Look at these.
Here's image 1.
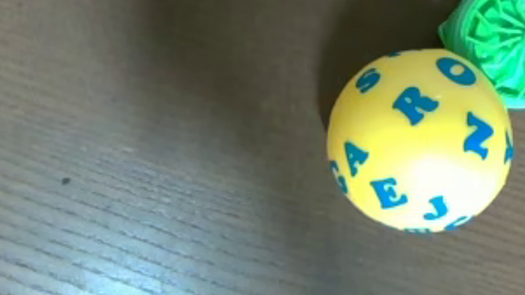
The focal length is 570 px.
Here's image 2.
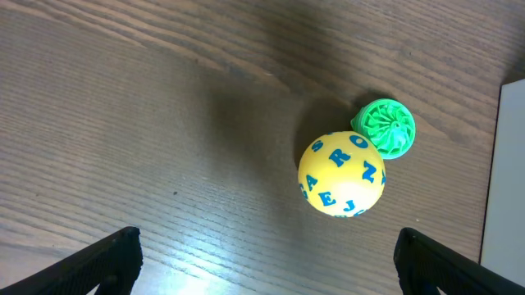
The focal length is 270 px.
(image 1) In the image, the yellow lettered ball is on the right.
